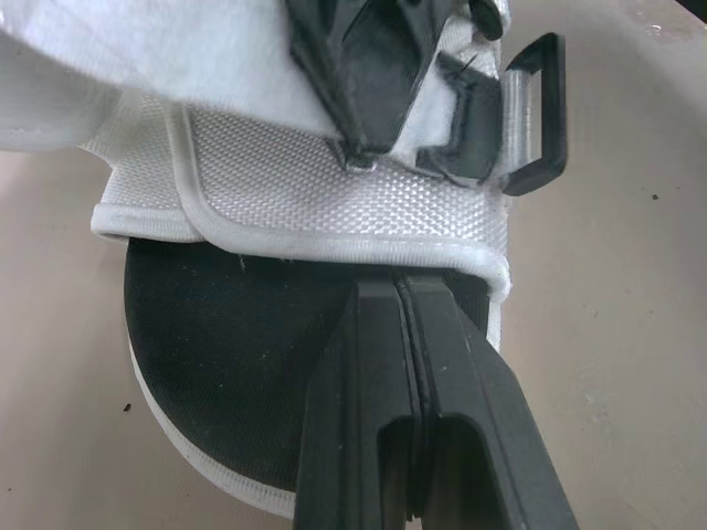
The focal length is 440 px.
Query: Which object, the spot at column 602, row 306 or the spot at column 51, row 261, has more distance to the camera? Use a full sentence.
Result: Measured from the camera, the farther of the spot at column 602, row 306 and the spot at column 51, row 261 is the spot at column 51, row 261.
Query: How far away does the spot at column 48, row 410 sit from the point where this was shot? Report lengths in cm. Use a full sentence.
Result: From the lens, the spot at column 48, row 410 is about 11.0 cm away.
Query: ok so the spot at column 593, row 201 and the spot at column 363, row 151, which one is further away from the camera in this shot
Use a full sentence.
Result: Between the spot at column 593, row 201 and the spot at column 363, row 151, the more distant from the lens is the spot at column 593, row 201.
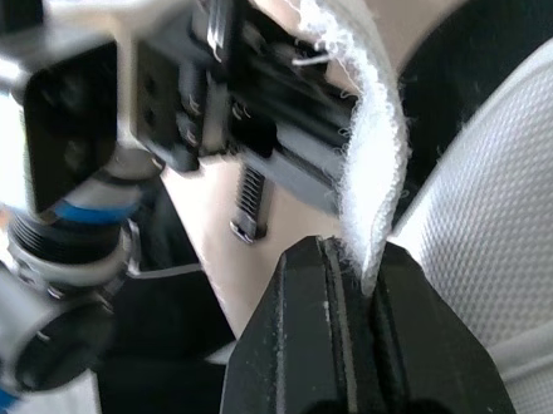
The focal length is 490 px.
Query: Which object, the spot at column 165, row 121 or the spot at column 259, row 389, has more distance to the camera? Use a full sentence.
Result: Measured from the camera, the farther of the spot at column 165, row 121 and the spot at column 259, row 389 is the spot at column 165, row 121.
Query: How far away does the spot at column 49, row 82 sit from the point where this was shot? Report lengths in cm. Use a full sentence.
Result: From the lens, the spot at column 49, row 82 is about 11.7 cm away.
Query: ok so the spot at column 514, row 212 and the spot at column 102, row 113, which one is further away from the camera in this shot
Use a full sentence.
Result: Between the spot at column 514, row 212 and the spot at column 102, row 113, the more distant from the lens is the spot at column 102, row 113.
